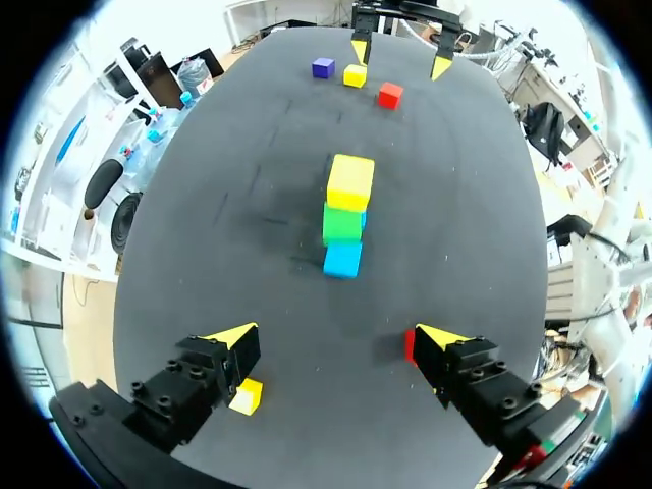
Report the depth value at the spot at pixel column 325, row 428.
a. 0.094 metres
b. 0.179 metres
b. 0.179 metres
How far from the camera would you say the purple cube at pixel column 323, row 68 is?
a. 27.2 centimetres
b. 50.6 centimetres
a. 27.2 centimetres
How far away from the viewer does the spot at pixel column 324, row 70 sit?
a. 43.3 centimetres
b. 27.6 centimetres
b. 27.6 centimetres
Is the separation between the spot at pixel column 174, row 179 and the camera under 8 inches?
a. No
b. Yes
a. No
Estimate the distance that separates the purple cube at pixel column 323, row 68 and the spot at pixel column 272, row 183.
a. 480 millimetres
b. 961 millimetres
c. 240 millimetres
c. 240 millimetres
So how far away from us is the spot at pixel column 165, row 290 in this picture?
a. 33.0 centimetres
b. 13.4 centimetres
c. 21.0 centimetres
c. 21.0 centimetres
